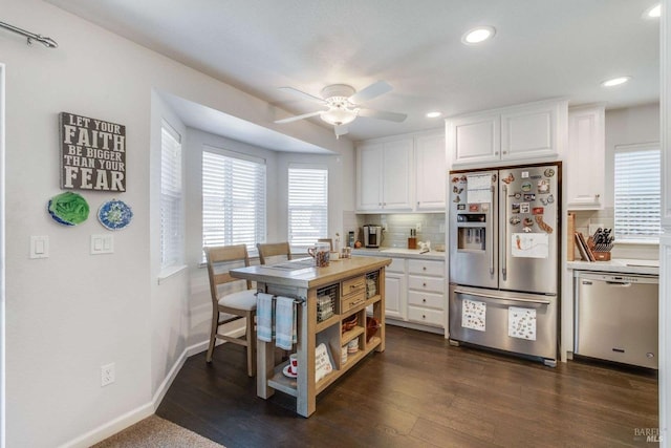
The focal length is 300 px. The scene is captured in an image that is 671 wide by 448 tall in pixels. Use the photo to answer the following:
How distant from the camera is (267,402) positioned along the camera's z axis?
2238 millimetres

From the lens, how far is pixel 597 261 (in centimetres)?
293

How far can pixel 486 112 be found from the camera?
3.20 meters

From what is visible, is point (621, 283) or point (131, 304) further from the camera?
point (621, 283)

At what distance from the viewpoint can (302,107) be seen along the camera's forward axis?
312 centimetres

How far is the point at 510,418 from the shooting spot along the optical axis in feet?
6.72

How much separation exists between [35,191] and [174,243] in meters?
1.31

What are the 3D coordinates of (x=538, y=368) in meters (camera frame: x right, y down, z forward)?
(1.84, 1.31, 2.77)

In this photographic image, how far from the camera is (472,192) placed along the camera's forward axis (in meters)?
3.21

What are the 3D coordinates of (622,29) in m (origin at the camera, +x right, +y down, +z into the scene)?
(1.75, -1.18, 1.86)

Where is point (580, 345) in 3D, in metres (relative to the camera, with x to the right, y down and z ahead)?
(2.29, 1.14, 2.85)

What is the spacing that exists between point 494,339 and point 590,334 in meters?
0.81

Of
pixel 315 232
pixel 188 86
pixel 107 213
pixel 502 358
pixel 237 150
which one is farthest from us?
pixel 315 232

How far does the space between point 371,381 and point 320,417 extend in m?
0.61

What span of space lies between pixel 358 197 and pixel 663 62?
3452 millimetres

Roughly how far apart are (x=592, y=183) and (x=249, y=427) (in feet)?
12.1

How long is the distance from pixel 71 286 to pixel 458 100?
3.34m

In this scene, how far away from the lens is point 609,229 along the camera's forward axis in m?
3.16

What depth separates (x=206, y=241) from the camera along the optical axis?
323 cm

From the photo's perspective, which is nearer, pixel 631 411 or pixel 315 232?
pixel 631 411

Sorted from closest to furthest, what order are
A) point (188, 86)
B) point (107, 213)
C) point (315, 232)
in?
1. point (107, 213)
2. point (188, 86)
3. point (315, 232)

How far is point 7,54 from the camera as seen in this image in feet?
4.99

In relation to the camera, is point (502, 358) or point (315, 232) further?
point (315, 232)
